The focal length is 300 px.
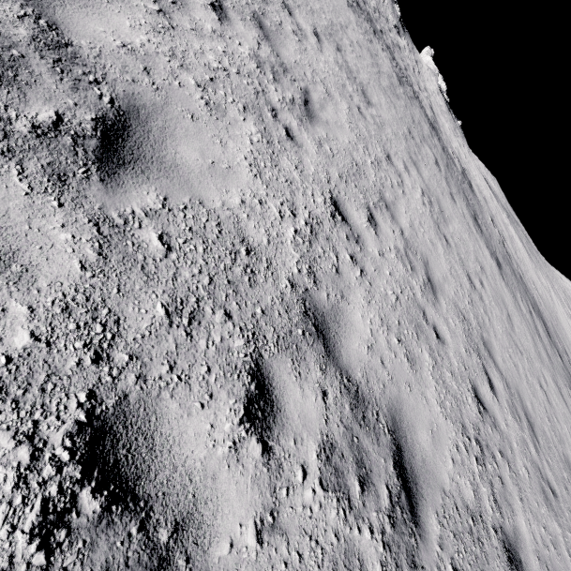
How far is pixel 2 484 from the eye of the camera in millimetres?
1215

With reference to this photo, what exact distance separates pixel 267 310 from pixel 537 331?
14888 mm

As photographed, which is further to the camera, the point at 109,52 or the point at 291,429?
the point at 109,52

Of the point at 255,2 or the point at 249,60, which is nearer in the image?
the point at 249,60

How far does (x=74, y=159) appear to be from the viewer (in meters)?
2.11

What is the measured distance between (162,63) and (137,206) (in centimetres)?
209

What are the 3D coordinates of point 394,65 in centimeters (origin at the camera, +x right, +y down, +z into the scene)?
(543, -1103, 1524)

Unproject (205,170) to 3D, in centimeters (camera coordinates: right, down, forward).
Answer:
(-81, -116, 304)

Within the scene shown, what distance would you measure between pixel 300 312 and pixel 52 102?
2615 mm

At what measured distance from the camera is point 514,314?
1067 cm

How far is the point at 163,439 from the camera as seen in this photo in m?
1.70

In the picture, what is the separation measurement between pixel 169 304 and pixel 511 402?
24.9ft

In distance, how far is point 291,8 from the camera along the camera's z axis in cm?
727

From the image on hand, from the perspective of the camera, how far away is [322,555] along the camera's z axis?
80.3 inches

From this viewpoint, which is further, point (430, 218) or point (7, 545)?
point (430, 218)

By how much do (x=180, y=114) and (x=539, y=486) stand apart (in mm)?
8270

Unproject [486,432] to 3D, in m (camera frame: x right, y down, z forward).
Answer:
(3.26, 2.40, 4.88)

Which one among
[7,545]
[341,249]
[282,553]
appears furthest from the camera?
[341,249]

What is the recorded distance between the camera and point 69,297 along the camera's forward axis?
5.57 ft

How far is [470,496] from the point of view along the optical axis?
3748 millimetres

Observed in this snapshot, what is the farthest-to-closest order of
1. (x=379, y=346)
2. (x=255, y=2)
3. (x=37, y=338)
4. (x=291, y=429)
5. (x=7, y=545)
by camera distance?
(x=255, y=2)
(x=379, y=346)
(x=291, y=429)
(x=37, y=338)
(x=7, y=545)

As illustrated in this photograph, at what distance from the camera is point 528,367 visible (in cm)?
895

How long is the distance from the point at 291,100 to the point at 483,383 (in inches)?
247
